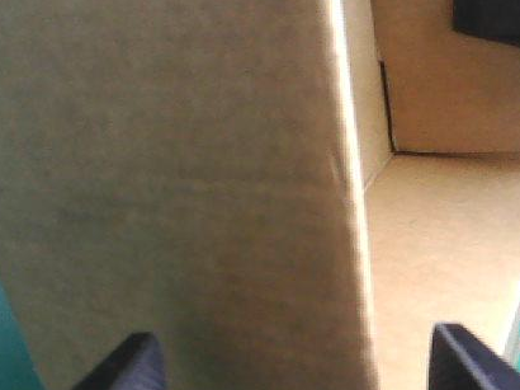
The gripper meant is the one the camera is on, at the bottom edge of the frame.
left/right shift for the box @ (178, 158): Left by 21 mm
